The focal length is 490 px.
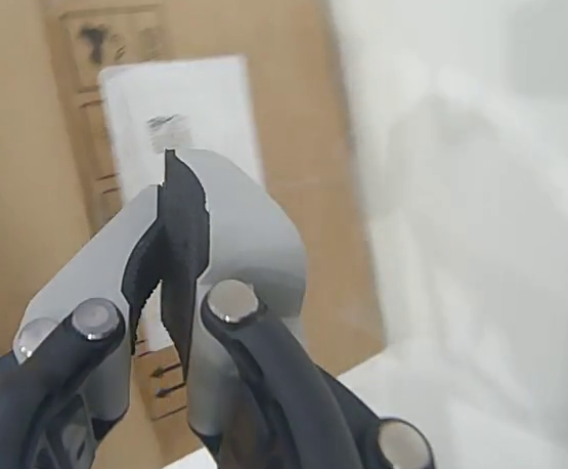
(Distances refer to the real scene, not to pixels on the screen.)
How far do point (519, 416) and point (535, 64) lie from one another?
0.161 metres

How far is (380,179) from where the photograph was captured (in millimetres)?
278

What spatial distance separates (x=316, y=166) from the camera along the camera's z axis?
0.267 metres

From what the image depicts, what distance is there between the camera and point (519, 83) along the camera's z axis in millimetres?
209

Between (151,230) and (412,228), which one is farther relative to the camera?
(412,228)

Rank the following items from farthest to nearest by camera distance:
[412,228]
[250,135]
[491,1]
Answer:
1. [412,228]
2. [250,135]
3. [491,1]

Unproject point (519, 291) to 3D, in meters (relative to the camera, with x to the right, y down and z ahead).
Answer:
(0.100, 0.025, 0.241)

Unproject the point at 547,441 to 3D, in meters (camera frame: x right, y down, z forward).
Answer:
(0.116, 0.094, 0.253)

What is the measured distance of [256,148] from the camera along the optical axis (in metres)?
0.240

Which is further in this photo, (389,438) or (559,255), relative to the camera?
(559,255)

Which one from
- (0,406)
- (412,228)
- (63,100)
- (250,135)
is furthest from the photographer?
(412,228)

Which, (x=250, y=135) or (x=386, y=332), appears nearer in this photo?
(x=250, y=135)

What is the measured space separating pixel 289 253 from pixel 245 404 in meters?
0.031

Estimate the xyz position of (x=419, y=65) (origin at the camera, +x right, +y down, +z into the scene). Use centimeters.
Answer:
(6.1, -7.8, 23.9)

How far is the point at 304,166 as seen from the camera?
26.1 cm

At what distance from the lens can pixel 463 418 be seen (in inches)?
11.34

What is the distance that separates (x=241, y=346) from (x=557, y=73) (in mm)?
176

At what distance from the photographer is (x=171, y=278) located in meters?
0.115

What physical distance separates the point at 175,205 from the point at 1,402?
2.38 inches

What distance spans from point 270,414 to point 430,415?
257 mm

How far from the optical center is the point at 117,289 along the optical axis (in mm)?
92

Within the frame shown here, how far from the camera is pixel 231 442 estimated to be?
0.297ft

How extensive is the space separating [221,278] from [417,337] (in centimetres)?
22.3
